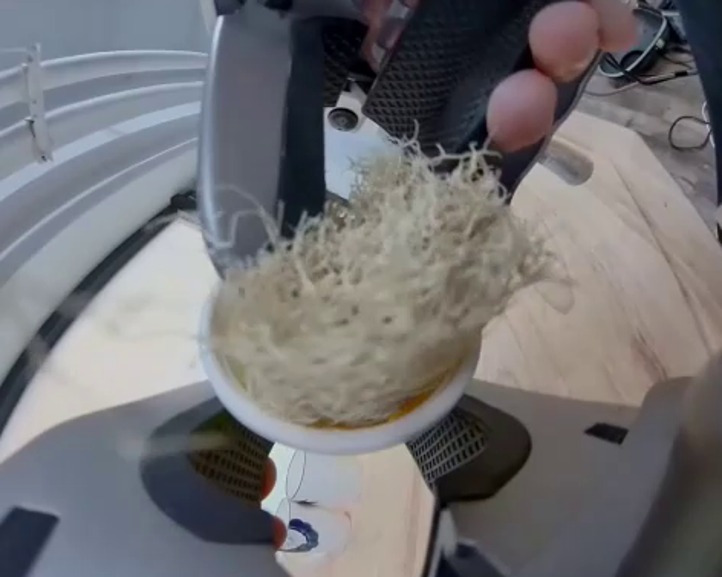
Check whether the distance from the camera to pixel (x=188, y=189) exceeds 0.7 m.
yes
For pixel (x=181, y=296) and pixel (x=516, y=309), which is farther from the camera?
pixel (x=181, y=296)
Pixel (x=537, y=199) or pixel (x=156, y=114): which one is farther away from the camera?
pixel (x=156, y=114)
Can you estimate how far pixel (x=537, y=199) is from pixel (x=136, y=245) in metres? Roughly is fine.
1.47 m
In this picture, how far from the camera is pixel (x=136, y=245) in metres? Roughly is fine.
0.85 m
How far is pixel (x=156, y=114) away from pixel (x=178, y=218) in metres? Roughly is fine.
0.66 m
